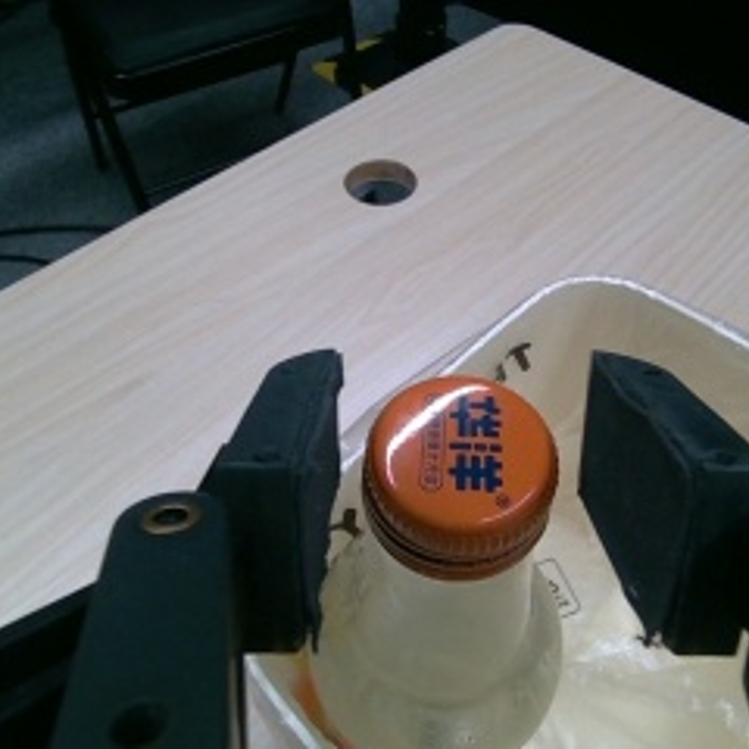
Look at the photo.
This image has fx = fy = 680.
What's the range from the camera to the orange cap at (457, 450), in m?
0.092 metres
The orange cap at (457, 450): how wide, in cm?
2.5 centimetres
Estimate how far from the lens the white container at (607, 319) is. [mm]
218 millimetres
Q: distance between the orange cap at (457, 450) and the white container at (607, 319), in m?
0.141 metres
